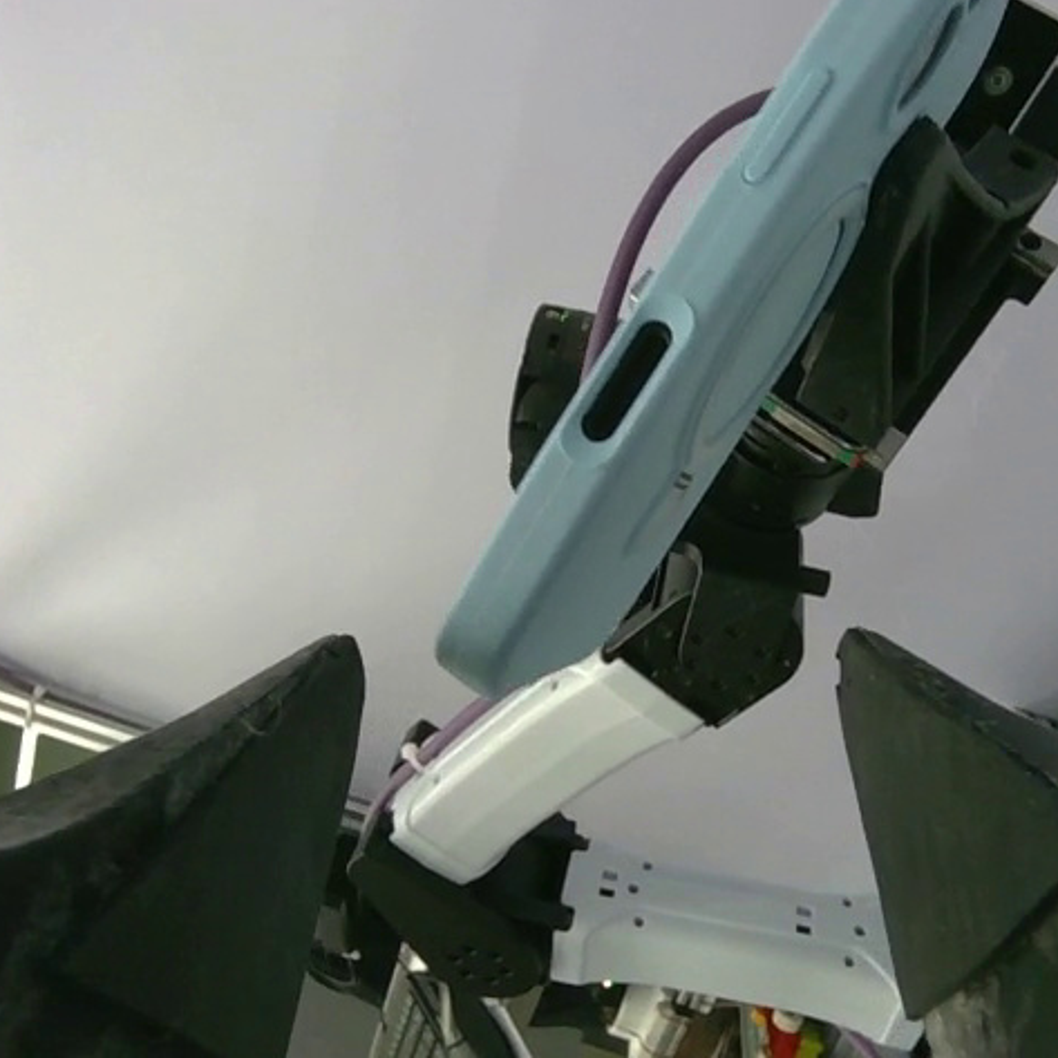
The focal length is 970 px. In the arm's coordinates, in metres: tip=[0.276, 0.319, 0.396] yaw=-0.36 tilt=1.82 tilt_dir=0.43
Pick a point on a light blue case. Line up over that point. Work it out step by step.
Light blue case: pixel (889, 61)
Where the gripper would land: (599, 651)
Offset right in the picture ≈ 0.090 m
Offset up in the picture ≈ -0.015 m (measured in the arm's xy plane; from this camera angle, the point appears above the landing spot)
Picture right, in the arm's axes = (cos(yaw), sin(yaw)) = (cos(-0.36), sin(-0.36)) = (0.936, -0.352)
Picture up, in the arm's axes = (-sin(yaw), cos(yaw)) = (0.352, 0.936)
Move = offset right × picture right + offset up × picture up = 0.090 × (0.936, -0.352) + (-0.015) × (0.352, 0.936) = (0.079, -0.046) m
New position = tip + move = (0.276, 0.319) + (0.079, -0.046) = (0.355, 0.273) m
Distance to move = √(0.079² + (-0.046)²) = 0.091 m
Lined up already (within 0.02 m)? 0.091 ≥ 0.02, so no
